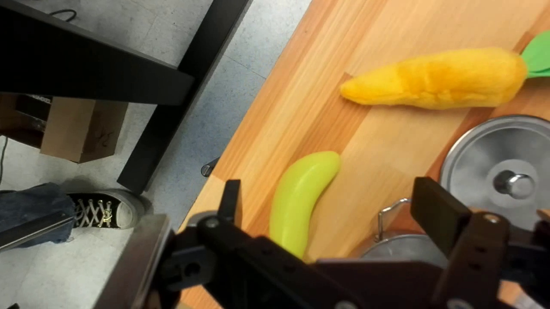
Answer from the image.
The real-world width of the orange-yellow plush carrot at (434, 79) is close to 3cm.
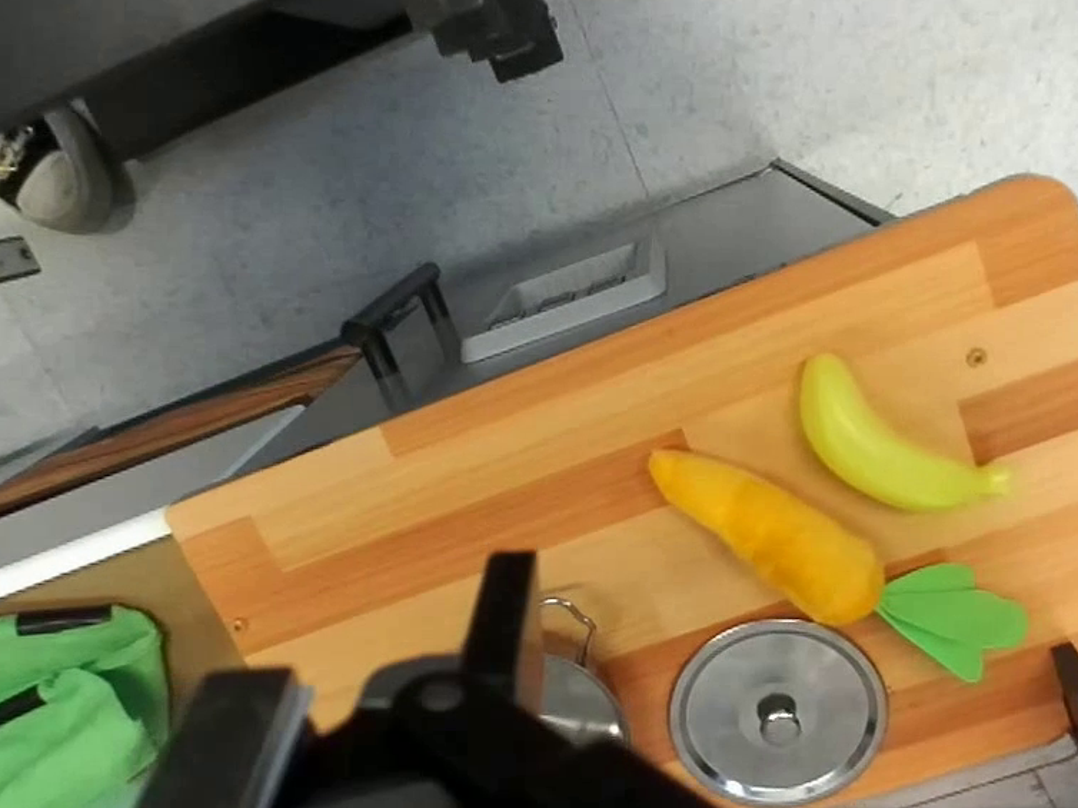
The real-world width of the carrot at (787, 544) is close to 3cm.
